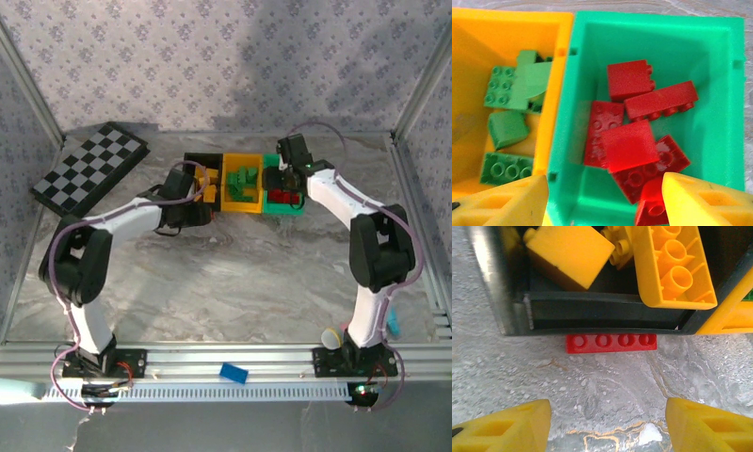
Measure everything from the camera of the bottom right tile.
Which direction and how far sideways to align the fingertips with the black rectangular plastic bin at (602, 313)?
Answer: The off-center distance of the black rectangular plastic bin at (602, 313) from the gripper centerline is 3 millimetres to the left.
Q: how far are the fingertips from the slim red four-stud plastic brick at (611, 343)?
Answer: The slim red four-stud plastic brick at (611, 343) sits 43 millimetres from the gripper's fingertips.
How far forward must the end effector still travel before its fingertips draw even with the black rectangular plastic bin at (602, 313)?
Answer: The forward distance from the fingertips along the gripper's axis to the black rectangular plastic bin at (602, 313) is 29 millimetres.
